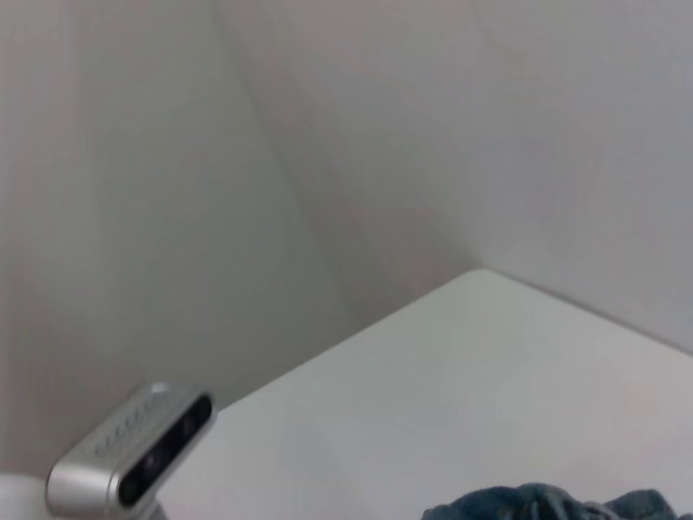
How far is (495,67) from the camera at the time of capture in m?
0.61

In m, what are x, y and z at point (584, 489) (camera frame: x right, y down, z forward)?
(0.165, 0.163, 0.475)

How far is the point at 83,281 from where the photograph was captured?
1410 millimetres

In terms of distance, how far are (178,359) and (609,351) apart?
113.6 centimetres

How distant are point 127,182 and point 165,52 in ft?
0.90

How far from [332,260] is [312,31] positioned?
2.082ft

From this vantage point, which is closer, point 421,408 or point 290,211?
point 421,408

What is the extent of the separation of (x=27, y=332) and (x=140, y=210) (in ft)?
1.16

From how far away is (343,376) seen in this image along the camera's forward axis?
0.73 metres

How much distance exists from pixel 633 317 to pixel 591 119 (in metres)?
0.20

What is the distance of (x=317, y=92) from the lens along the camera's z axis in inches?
41.23

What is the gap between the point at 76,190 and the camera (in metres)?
1.35

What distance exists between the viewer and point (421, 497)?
526 mm

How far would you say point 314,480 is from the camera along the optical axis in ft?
1.95

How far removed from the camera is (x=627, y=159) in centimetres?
51.9

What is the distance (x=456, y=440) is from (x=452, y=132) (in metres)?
0.35

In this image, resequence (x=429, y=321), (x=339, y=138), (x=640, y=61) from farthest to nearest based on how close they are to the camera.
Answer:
(x=339, y=138) > (x=429, y=321) > (x=640, y=61)

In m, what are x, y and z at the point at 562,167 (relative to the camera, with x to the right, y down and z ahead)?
(0.189, -0.085, 0.598)

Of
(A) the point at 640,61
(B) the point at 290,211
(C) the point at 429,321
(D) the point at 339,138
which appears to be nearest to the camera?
(A) the point at 640,61

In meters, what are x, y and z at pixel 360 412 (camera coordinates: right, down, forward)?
(0.006, 0.152, 0.662)

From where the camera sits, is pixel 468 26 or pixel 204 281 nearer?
pixel 468 26

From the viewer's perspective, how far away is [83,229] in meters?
1.38

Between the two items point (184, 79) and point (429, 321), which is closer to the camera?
point (429, 321)
